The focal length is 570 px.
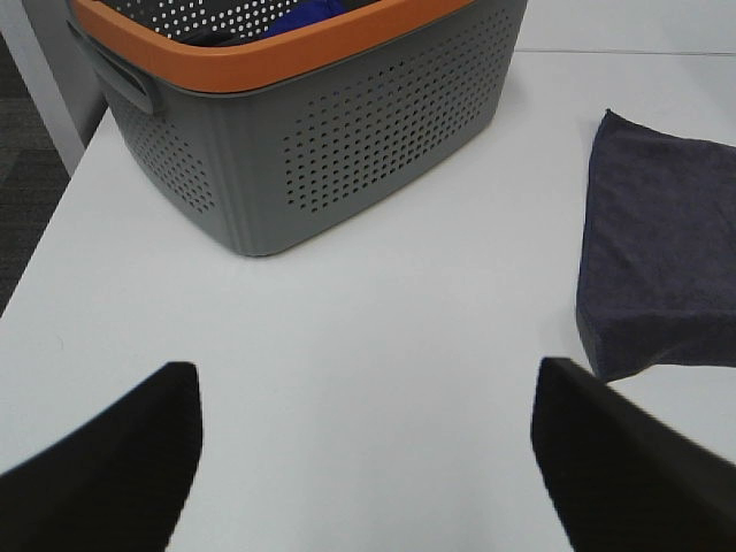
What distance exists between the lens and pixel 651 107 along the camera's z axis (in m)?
0.631

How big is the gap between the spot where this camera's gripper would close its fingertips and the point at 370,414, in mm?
272

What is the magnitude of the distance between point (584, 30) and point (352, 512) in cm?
66.9

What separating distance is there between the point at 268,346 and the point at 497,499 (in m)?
0.184

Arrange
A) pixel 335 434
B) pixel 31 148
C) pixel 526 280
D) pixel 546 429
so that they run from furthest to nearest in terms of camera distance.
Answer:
pixel 31 148, pixel 526 280, pixel 335 434, pixel 546 429

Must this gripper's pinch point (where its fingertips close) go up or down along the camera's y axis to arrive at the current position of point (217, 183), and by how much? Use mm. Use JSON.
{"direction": "up", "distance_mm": 80}

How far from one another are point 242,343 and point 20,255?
116.6 centimetres

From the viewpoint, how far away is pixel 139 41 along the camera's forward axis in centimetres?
32.8

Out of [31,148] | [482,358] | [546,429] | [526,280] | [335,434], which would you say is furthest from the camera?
[31,148]

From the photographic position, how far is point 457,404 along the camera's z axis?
389 millimetres

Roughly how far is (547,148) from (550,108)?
7.4cm

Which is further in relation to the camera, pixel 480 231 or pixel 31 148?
pixel 31 148

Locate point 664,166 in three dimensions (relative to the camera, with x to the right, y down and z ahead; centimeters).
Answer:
(29.2, -8.3, 56.1)

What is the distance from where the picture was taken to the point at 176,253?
0.474 metres

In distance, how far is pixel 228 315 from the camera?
0.433 m

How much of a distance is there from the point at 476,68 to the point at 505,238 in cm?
15.1

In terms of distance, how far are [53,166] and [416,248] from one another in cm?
139.3

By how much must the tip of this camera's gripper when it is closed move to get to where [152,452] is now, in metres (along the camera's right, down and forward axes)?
(-0.035, 0.002, -0.025)

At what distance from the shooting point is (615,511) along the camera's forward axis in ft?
0.288

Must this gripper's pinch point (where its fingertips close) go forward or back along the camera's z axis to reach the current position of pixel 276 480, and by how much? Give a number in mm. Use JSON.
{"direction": "forward", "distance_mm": 231}

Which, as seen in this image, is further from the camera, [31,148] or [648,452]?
[31,148]

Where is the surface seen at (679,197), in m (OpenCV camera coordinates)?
(0.290, -0.050, 0.531)

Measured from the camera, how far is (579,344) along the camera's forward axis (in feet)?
1.389

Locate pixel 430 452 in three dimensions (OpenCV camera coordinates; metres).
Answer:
(0.042, 0.129, 0.366)

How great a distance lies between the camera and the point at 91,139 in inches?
23.03

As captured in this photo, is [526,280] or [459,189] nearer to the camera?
[526,280]

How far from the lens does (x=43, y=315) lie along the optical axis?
430 millimetres
